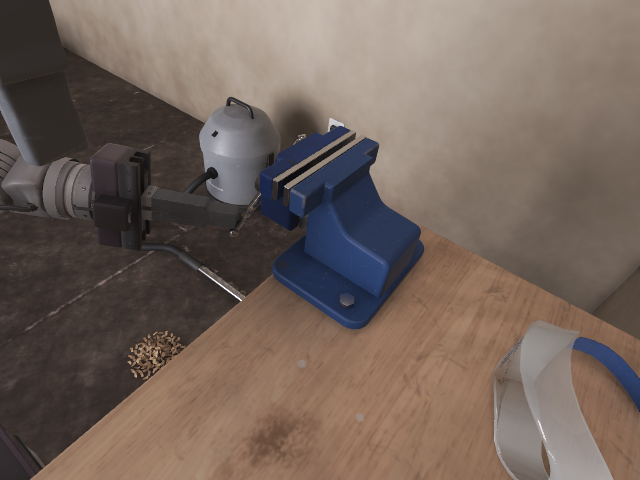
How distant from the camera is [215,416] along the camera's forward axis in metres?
0.336

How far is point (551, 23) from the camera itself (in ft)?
3.758

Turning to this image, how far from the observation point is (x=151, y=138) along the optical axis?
221.5 centimetres

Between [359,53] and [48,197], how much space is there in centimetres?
141.0

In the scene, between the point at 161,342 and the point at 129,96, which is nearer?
the point at 161,342

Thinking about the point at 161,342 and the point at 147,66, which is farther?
the point at 147,66

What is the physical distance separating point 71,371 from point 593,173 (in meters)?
1.794

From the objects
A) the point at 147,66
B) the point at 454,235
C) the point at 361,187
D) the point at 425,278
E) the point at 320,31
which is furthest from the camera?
the point at 147,66

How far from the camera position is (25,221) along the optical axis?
1657 millimetres

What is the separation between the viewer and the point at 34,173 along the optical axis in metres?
0.412

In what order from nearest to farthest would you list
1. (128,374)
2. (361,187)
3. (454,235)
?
(361,187), (128,374), (454,235)

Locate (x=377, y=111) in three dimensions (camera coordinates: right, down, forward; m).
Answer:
(0.242, -0.540, 1.641)

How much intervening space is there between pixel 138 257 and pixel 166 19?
1.386 metres

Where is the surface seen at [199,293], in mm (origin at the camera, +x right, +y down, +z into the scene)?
(-461, 205, 1492)

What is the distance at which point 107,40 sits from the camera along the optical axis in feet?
8.438

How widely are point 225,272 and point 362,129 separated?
0.858 meters

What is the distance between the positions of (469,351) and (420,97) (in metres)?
1.294

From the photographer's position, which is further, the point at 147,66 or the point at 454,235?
the point at 147,66

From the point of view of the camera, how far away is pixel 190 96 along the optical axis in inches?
92.53

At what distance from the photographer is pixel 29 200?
16.47 inches

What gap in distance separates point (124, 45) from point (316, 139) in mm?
2643

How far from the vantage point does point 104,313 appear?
1385 mm

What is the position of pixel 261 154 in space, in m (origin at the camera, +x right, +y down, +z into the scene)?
(-0.240, -0.351, 1.604)
